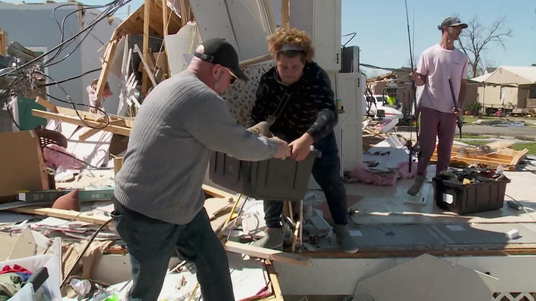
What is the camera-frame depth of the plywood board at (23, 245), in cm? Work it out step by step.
Edge pixels: (28, 228), (12, 259)
Physical size across the line of sight ~ 25.2 cm
Apparent size = sqrt((28 - 12)**2 + (259 - 228)**2) = 35 px
Focal length ~ 400 px
Depth = focal length * physical size / apparent size = 400 * 25.2 / 35 = 288.0 cm
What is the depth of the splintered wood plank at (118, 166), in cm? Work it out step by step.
Edge pixels: (115, 157), (116, 174)
Physical size across the line of sight ~ 17.2 cm
Apparent size = sqrt((116 - 115)**2 + (174 - 157)**2) = 17 px
Depth = focal length * physical size / apparent size = 400 * 17.2 / 17 = 404.7 cm
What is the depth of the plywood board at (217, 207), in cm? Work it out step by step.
Edge pixels: (204, 204), (232, 204)
Physical size across the line of sight ~ 25.6 cm
Apparent size = 232 - 204 = 28 px
Depth = focal length * physical size / apparent size = 400 * 25.6 / 28 = 365.7 cm
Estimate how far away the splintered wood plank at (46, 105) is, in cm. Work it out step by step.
Edge pixels: (35, 98), (58, 112)
Physical size across the line of sight ~ 37.3 cm
Apparent size = sqrt((58 - 35)**2 + (112 - 98)**2) = 27 px
Depth = focal length * physical size / apparent size = 400 * 37.3 / 27 = 552.6 cm
